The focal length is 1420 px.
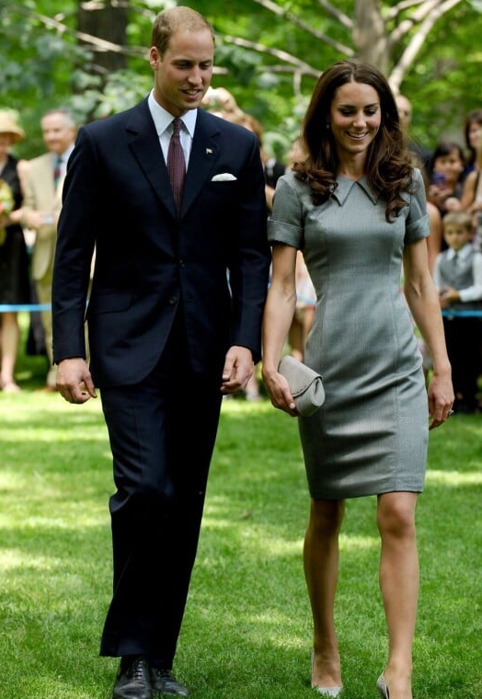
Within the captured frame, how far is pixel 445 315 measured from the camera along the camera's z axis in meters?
12.0

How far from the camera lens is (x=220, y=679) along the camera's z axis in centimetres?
544

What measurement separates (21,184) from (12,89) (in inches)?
89.9

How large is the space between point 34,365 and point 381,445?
11694 millimetres

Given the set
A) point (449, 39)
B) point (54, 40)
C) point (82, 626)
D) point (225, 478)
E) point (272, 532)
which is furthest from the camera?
point (449, 39)

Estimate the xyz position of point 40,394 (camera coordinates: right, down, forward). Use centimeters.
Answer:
(-195, 43, 1382)

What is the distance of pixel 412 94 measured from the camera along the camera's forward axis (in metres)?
21.4

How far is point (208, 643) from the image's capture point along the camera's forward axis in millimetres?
5889

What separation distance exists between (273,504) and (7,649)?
10.3ft

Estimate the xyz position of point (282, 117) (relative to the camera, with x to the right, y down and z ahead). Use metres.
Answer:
(0.49, -2.74, 16.72)

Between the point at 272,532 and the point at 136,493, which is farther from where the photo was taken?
the point at 272,532

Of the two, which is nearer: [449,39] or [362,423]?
[362,423]

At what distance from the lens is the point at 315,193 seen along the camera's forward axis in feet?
16.8

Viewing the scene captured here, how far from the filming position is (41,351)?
48.9ft

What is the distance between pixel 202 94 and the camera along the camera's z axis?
4.91 m

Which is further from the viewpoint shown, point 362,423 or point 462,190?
point 462,190

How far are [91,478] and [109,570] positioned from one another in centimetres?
250

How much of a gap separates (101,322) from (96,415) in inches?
292

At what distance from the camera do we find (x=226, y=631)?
19.9 ft

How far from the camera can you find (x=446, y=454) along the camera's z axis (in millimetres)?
10334

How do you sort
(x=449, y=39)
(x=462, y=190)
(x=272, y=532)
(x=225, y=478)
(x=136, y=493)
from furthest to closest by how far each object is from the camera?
(x=449, y=39) → (x=462, y=190) → (x=225, y=478) → (x=272, y=532) → (x=136, y=493)

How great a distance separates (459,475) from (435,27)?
12.6 meters

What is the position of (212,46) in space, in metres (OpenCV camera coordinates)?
(-0.10, -1.05, 4.89)
